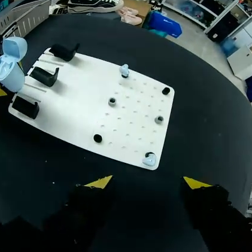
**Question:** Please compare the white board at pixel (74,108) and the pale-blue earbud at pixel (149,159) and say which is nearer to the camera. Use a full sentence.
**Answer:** Depth-wise, of the white board at pixel (74,108) and the pale-blue earbud at pixel (149,159), the nearer is the pale-blue earbud.

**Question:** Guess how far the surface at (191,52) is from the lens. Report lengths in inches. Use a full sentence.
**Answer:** By my estimate, the surface at (191,52) is 11.5 in from the camera.

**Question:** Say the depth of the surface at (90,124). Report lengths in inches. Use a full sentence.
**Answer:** From where the picture was taken, the surface at (90,124) is about 7.3 in away.

